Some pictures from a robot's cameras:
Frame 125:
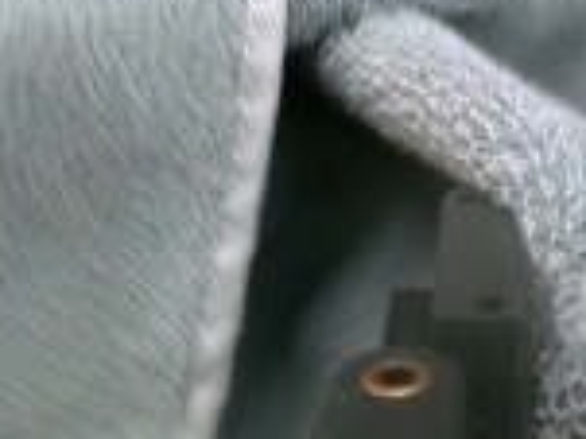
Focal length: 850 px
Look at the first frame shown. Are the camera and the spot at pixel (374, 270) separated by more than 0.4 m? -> no
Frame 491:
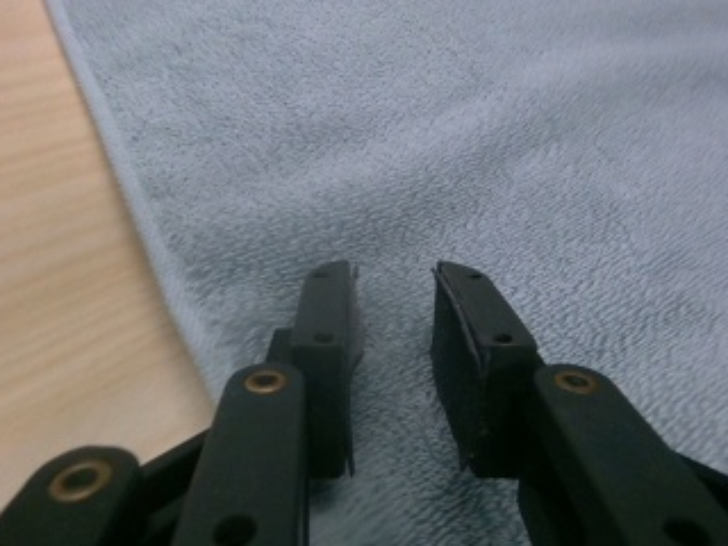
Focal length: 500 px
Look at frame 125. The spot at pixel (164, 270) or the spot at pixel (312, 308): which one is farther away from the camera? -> Out of the spot at pixel (164, 270) and the spot at pixel (312, 308), the one further from the camera is the spot at pixel (312, 308).
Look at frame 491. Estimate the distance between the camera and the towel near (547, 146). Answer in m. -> The z-distance from the camera to the towel near (547, 146) is 0.171 m.
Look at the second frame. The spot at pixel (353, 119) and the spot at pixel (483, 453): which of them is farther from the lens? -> Measured from the camera, the farther of the spot at pixel (353, 119) and the spot at pixel (483, 453) is the spot at pixel (353, 119).
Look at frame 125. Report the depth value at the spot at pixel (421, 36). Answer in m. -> The picture puts the spot at pixel (421, 36) at a depth of 0.125 m.
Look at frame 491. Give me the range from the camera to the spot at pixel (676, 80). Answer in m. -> From the lens, the spot at pixel (676, 80) is about 0.209 m away.
